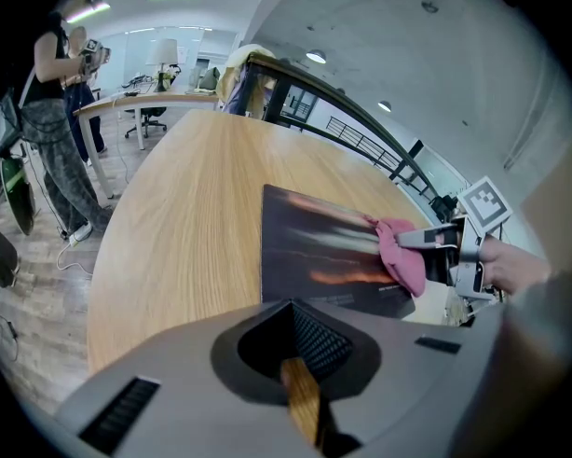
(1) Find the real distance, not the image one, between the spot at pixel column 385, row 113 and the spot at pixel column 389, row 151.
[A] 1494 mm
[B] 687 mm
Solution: [A]
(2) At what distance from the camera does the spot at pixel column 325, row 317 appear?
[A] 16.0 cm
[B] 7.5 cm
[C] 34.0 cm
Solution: [B]
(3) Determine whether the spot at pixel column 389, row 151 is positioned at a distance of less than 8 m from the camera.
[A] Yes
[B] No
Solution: [A]
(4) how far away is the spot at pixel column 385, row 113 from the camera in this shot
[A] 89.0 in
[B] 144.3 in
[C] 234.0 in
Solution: [B]
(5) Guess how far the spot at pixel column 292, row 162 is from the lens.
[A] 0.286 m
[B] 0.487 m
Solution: [A]
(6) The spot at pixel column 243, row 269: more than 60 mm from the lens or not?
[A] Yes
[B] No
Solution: [A]
